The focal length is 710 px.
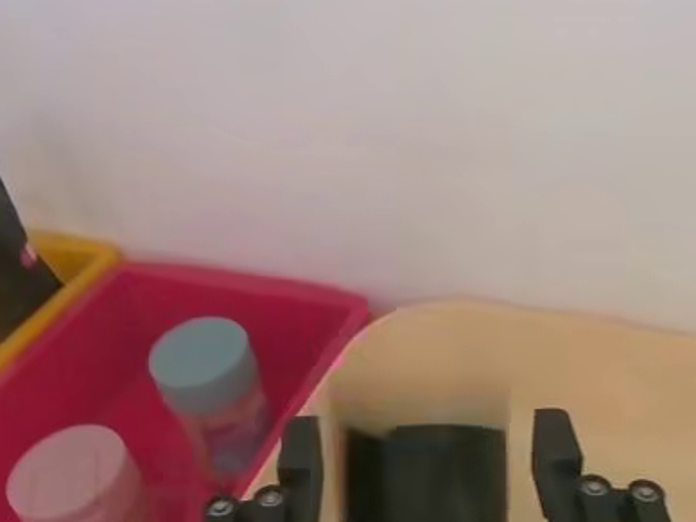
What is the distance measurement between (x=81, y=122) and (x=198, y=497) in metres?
0.238

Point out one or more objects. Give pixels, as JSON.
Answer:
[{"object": "bag", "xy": [424, 494]}]

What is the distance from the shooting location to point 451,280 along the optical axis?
38.0 cm

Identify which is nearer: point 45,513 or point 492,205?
point 45,513

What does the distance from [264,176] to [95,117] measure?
0.386ft

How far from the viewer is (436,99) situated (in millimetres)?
321

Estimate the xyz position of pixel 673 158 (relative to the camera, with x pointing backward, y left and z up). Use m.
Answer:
(-0.281, -0.133, 0.042)

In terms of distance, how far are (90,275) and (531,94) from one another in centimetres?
29.4

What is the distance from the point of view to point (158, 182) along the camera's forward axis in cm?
44.9

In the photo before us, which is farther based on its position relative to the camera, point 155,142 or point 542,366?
point 155,142

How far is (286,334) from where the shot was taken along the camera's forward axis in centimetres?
41.9

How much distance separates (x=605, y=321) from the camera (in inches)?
12.85

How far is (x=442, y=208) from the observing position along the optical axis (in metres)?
0.356

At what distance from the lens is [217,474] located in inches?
14.83

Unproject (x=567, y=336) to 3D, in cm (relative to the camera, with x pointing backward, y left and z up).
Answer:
(-33.2, -10.6, -3.6)

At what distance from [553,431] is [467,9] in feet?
0.631

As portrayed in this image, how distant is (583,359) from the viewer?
0.335 m

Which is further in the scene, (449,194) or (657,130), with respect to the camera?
(449,194)
